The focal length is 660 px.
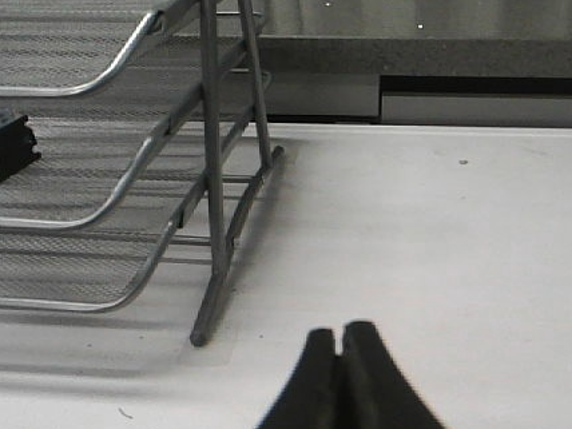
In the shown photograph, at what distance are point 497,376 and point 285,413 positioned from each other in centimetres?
30.6

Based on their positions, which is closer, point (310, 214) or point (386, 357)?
point (386, 357)

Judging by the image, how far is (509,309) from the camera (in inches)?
16.08

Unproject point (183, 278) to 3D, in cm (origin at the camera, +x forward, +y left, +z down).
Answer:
(46.1, 7.0, 4.4)

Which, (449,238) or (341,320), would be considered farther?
(449,238)

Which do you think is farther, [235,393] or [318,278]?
[318,278]

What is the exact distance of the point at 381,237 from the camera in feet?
1.622

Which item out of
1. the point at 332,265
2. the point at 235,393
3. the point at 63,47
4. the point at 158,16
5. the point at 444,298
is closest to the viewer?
the point at 158,16

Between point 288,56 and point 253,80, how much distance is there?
15.8cm

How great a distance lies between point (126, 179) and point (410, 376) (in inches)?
7.30

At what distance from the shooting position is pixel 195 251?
490mm

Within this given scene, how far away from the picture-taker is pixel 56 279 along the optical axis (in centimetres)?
45.6

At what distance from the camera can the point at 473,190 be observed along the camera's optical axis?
0.552m

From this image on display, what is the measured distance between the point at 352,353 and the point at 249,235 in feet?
1.342

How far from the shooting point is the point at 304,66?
668 millimetres

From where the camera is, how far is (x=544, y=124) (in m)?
0.657

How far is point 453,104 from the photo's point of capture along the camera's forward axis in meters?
0.666

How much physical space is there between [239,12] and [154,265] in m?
0.213

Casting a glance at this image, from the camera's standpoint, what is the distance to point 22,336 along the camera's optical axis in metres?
0.416

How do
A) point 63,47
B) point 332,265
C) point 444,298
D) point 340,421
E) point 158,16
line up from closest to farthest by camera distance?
point 340,421 < point 158,16 < point 63,47 < point 444,298 < point 332,265

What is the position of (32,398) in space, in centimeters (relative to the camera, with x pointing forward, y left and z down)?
(37.1, 13.5, 9.9)

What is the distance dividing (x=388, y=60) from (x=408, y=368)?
14.44 inches

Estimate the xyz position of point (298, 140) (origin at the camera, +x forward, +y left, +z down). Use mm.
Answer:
(662, -13, -74)
